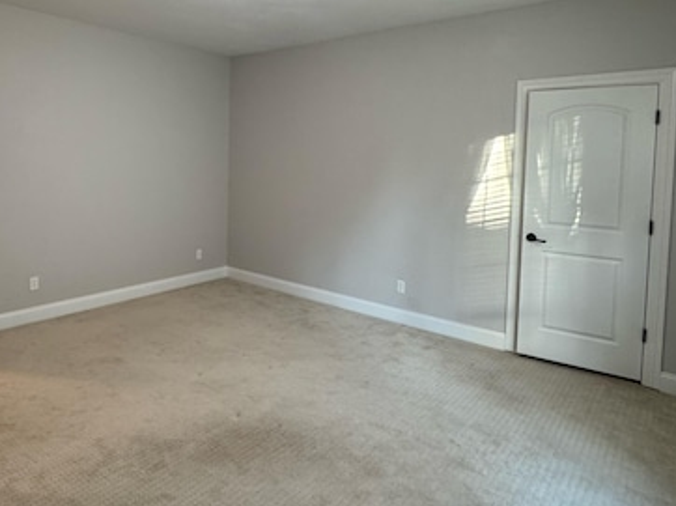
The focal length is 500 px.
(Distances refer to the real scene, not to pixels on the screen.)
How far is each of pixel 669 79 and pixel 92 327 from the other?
181 inches

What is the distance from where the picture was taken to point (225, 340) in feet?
13.5

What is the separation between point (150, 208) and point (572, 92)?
3877 mm

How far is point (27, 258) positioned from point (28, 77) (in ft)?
5.07

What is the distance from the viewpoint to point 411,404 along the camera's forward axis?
339 cm

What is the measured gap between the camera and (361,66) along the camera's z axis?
4.70 m

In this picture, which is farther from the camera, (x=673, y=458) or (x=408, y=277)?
(x=408, y=277)

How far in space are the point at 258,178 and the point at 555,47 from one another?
3.13m

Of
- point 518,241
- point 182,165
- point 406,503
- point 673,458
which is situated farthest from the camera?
point 182,165

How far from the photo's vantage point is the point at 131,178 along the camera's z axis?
4758 millimetres

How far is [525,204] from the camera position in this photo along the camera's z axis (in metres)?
4.15

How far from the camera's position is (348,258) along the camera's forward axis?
5.12 metres

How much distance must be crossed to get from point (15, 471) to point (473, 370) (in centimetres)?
296

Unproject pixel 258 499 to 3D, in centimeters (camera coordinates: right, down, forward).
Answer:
(-37, 105, 236)

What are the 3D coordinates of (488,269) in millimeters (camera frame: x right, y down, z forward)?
(1161, 94, 4398)

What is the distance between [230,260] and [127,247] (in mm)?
1442

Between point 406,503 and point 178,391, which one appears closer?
point 406,503

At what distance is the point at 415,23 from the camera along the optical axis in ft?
14.1

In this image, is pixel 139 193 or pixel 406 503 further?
pixel 139 193

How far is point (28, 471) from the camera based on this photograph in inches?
91.2

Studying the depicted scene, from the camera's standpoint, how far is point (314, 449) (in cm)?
280

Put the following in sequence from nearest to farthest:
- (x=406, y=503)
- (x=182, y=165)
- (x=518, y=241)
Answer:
(x=406, y=503)
(x=518, y=241)
(x=182, y=165)

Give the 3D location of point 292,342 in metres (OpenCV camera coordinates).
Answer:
(-0.40, 0.69, 4.21)
